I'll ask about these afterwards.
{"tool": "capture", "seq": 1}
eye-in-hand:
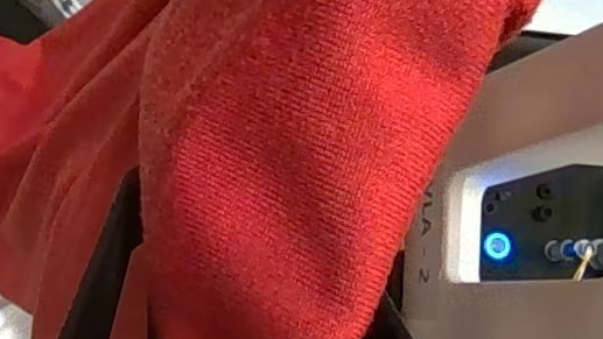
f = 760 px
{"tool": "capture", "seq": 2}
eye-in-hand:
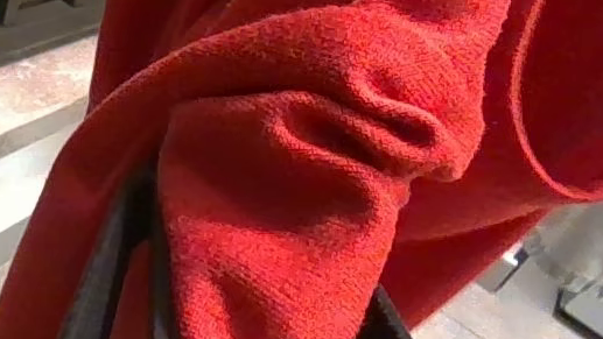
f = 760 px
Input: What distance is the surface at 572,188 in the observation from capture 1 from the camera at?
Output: ~21.1 in
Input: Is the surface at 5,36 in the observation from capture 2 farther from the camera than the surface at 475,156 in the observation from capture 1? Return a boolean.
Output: true
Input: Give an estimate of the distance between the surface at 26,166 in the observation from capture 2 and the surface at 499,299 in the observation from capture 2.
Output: ~38.3 in
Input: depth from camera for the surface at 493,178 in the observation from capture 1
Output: ~18.1 in
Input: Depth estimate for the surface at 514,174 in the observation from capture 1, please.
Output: ~17.4 in
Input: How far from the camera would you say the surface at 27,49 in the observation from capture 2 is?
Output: ~34.1 in
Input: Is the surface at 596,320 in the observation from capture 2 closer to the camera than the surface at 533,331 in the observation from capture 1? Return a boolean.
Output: false
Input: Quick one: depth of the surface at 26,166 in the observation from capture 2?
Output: ~34.8 in
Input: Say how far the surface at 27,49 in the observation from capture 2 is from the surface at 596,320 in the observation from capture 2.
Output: ~45.7 in
